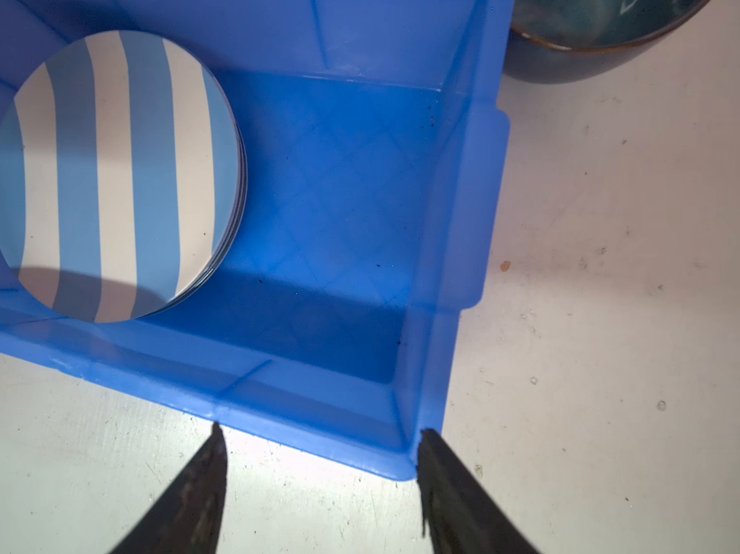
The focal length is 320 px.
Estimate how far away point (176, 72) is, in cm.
23.8
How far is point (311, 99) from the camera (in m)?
0.27
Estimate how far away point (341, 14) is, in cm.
20.3
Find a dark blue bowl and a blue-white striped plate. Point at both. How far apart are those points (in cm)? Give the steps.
Dark blue bowl: at (584, 20), depth ≈ 24.1 cm
Blue-white striped plate: at (118, 183), depth ≈ 24.3 cm
Offset across the image ≈ 36.6 cm
Depth offset = 24.3 - 24.1 = 0.2 cm
Total distance = sqrt(offset across the image^2 + depth offset^2) = sqrt(36.6^2 + 0.2^2) = 36.6 cm
